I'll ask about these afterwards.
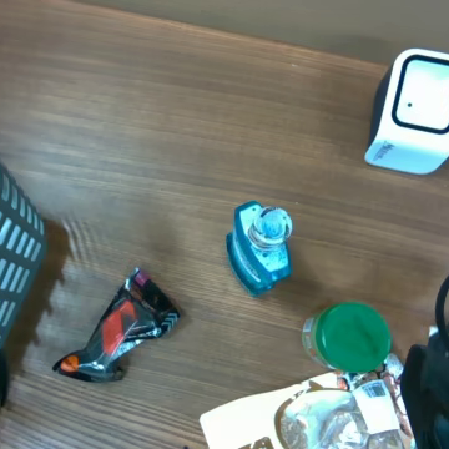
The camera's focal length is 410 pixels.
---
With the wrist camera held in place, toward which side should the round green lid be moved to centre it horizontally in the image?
left
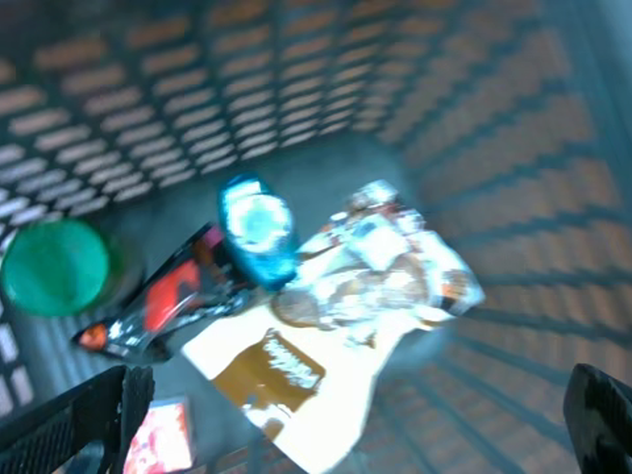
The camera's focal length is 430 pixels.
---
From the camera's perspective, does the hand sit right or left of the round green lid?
right
